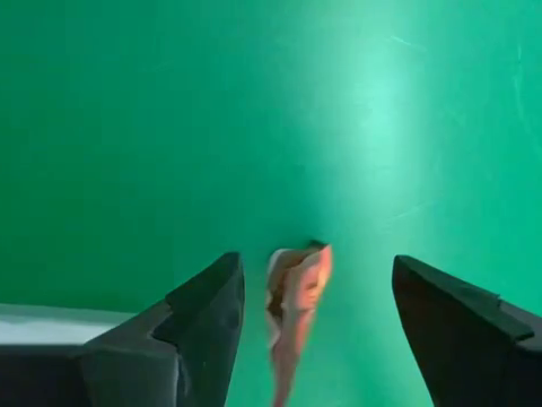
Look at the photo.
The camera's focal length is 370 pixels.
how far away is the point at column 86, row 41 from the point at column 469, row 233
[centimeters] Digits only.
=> 28.7
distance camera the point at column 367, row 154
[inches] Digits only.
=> 9.5
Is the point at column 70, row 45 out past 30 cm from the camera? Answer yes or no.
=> no
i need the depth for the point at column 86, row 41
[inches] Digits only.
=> 9.6
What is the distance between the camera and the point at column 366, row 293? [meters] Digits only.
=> 0.251
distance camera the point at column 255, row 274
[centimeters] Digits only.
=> 25.3
